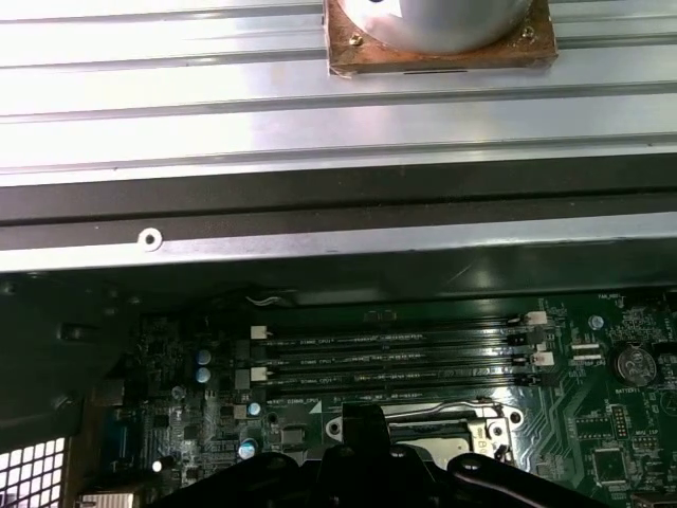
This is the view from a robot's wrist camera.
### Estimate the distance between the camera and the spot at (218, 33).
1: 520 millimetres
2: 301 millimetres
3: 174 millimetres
2

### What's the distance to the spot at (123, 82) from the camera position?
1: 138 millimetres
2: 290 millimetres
2

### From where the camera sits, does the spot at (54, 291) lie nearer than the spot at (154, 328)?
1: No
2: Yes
2

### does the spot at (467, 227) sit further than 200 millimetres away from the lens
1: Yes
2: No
2

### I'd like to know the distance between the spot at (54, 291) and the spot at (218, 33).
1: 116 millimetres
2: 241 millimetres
2

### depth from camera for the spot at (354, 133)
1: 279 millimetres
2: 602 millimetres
1

